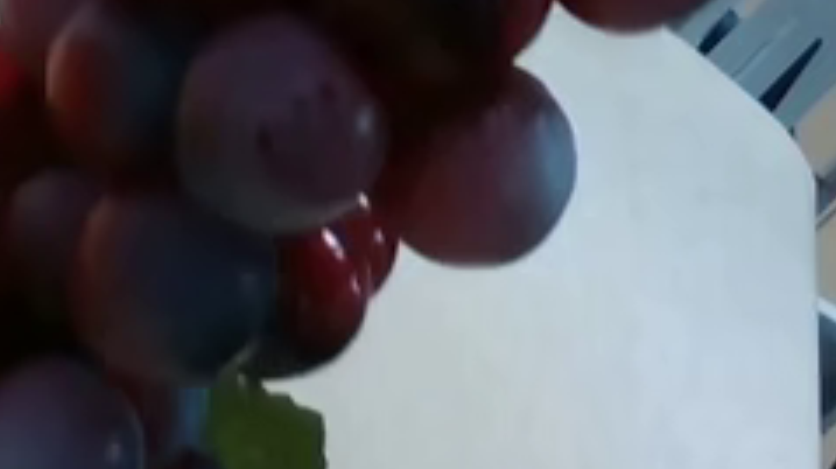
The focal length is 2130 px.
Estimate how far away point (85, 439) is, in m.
0.178
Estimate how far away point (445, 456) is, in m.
0.478
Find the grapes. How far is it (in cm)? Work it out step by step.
Pixel: (267, 141)
Edges: (195, 56), (349, 209)
Apparent size = sqrt((349 - 195)^2 + (209 - 56)^2) = 217 px
Physical size: about 1.7 cm
Depth = focal length * physical size / apparent size = 2130 * 1.7 / 217 = 16.7 cm
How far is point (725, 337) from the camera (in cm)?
61.5
